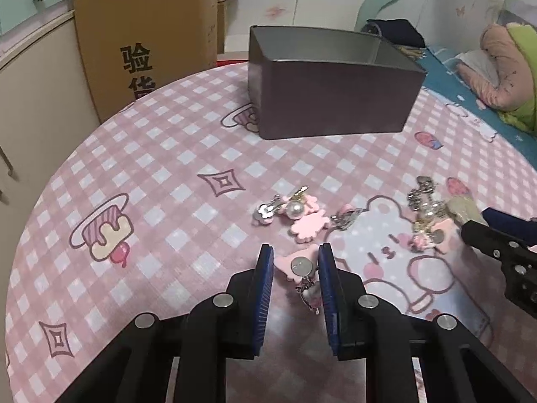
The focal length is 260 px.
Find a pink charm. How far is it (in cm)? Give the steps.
Location: (312, 224)
Opposite edges: (295, 237), (325, 215)
Apparent span = √((325 - 295)² + (237 - 215)²) = 37 px
Physical span ≈ 2.2 cm
Distance from the camera = focal length · physical span / apparent span = 260 · 2.2 / 37 = 15.5 cm
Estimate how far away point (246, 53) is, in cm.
109.5
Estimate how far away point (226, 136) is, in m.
0.202
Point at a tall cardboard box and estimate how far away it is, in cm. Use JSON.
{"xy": [145, 28], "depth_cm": 56.3}
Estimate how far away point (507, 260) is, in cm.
11.0
